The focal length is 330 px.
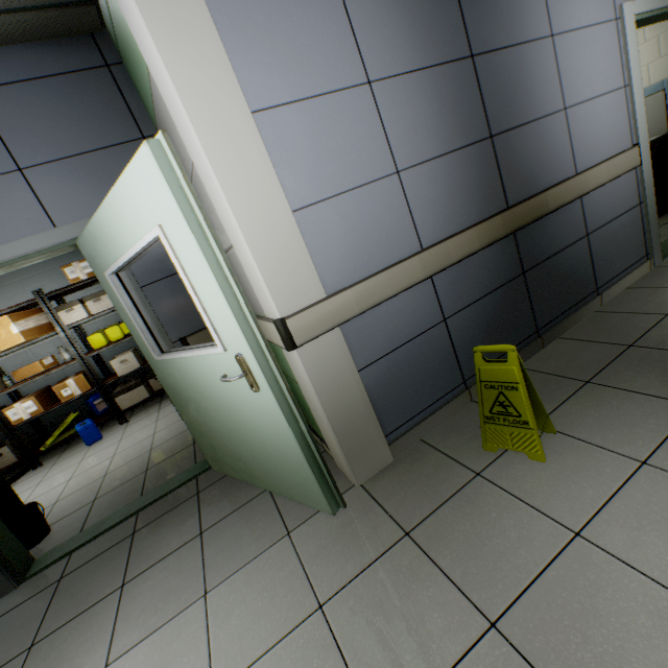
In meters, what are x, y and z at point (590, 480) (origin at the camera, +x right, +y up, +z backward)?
(1.17, -0.67, -1.53)

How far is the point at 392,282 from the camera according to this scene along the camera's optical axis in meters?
1.99

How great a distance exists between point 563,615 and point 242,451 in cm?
180

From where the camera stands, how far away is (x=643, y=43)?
164 inches

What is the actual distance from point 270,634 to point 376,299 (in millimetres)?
1671

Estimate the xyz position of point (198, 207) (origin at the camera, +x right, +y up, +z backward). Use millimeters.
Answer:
(-580, 544, -1433)

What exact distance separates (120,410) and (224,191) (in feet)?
16.4

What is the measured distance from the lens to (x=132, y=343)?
19.2 feet

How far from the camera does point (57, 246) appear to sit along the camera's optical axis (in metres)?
2.35

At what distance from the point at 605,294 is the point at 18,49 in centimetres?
475

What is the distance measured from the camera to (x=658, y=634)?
1.01 meters

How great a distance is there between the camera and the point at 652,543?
4.01 feet

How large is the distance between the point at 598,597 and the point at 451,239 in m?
1.81

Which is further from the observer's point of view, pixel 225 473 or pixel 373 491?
pixel 225 473

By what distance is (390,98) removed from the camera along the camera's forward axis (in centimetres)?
192

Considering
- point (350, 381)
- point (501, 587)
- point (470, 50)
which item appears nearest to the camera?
point (501, 587)

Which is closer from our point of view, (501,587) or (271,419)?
(501,587)

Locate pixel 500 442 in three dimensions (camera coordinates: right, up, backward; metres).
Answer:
(0.92, -0.60, -1.84)

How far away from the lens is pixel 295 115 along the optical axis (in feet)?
5.60

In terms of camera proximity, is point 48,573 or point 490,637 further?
point 48,573

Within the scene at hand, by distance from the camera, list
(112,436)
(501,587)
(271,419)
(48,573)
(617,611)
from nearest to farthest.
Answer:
(617,611)
(501,587)
(271,419)
(48,573)
(112,436)

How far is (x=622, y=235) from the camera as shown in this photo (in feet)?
9.78

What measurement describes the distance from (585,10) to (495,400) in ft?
9.92
